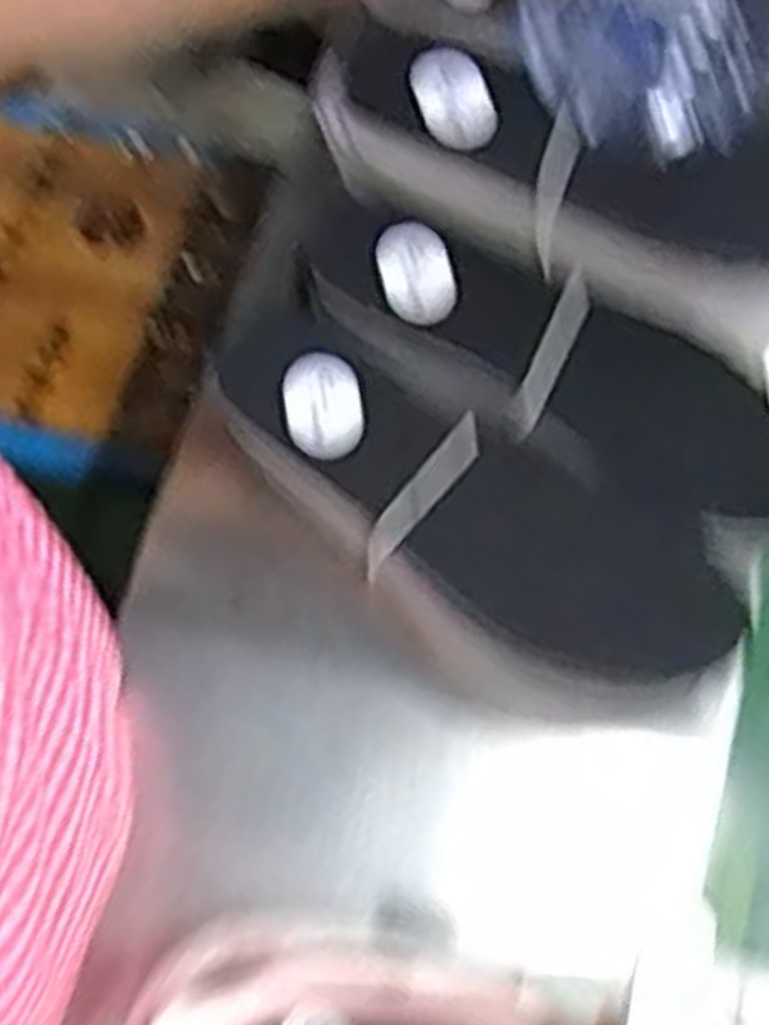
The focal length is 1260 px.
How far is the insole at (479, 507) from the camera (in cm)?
45.3
